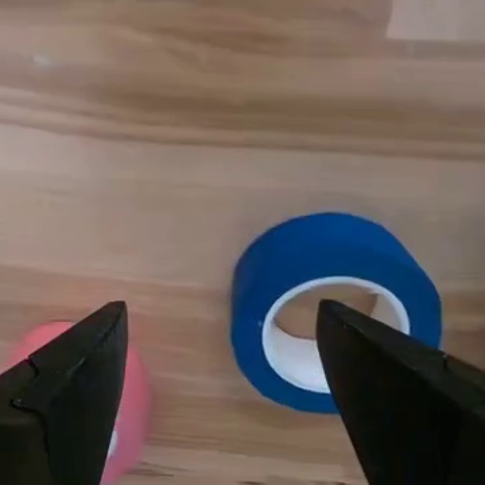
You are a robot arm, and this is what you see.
Q: How far apart are the fingertips and the pink tape roll at (132, 419)? Reply in plain English.
A: Measured at the fingertips, my distance to the pink tape roll at (132, 419) is 8.8 cm.
Q: In the end effector's frame, what is the left/right and up/down move toward the blue tape roll at (330, 248)? Reply in plain English.
A: The in-plane displacement between the gripper axis and the blue tape roll at (330, 248) amounts to 3.1 cm to the right and 1.0 cm up.
Q: If the gripper moves 4.3 cm in the direction it points, is it still short of the blue tape roll at (330, 248), or not? Return a boolean.
A: false
